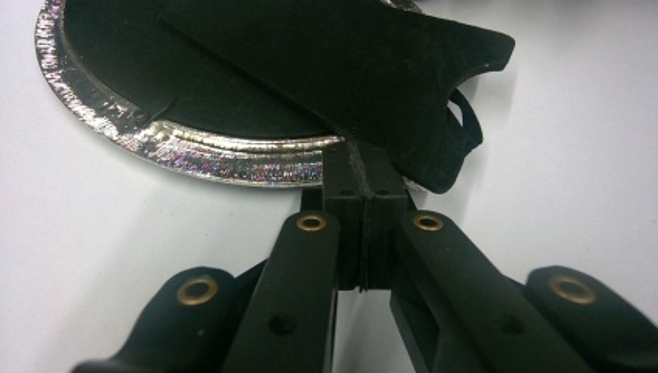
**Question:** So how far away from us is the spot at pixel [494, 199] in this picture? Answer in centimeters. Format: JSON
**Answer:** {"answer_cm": 11.1}

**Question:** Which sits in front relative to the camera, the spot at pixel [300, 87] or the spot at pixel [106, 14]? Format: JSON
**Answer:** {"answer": "spot at pixel [300, 87]"}

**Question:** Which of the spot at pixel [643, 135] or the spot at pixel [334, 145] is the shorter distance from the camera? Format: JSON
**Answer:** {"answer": "spot at pixel [334, 145]"}

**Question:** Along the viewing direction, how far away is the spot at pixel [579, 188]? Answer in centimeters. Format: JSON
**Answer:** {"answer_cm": 11.3}

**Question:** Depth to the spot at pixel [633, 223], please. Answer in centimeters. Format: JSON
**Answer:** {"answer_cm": 10.7}

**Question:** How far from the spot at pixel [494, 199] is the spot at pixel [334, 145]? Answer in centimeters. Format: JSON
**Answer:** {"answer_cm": 5.7}

